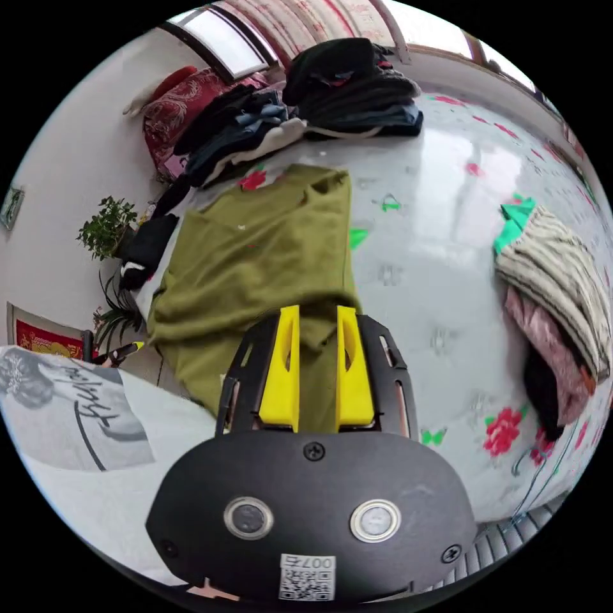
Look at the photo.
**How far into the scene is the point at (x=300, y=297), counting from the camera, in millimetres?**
237

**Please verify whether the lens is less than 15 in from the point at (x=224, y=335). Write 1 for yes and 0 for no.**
1

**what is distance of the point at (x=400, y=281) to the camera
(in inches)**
9.4

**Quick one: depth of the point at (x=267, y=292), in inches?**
10.6

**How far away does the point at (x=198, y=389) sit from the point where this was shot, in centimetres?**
28.4

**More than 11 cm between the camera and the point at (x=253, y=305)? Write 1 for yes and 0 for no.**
1

